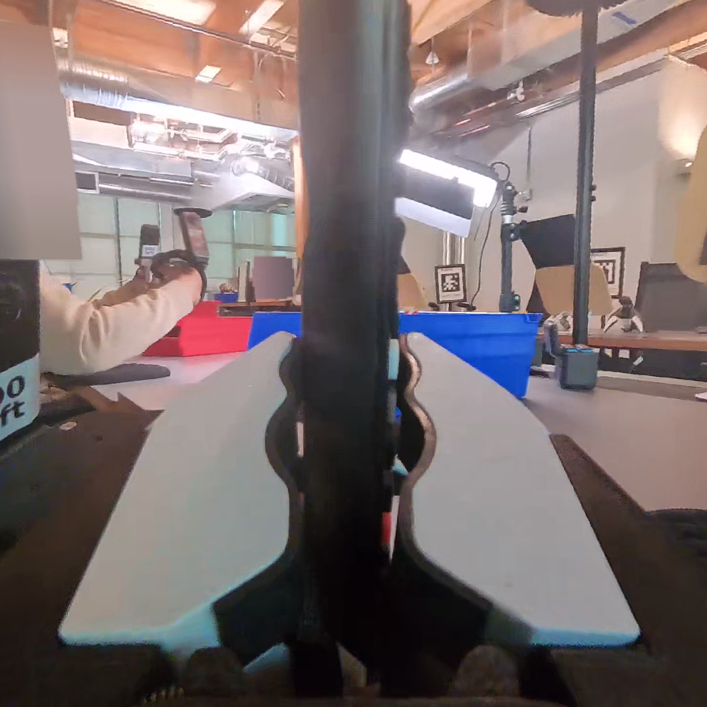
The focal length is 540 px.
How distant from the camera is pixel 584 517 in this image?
77mm

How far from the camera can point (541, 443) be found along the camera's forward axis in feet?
0.300

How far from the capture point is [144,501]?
79mm

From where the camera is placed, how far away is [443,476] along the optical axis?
0.084 m

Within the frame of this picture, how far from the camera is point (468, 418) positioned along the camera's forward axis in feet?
0.319

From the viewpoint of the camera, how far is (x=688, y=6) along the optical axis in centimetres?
449.1

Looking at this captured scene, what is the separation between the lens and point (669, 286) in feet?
9.870
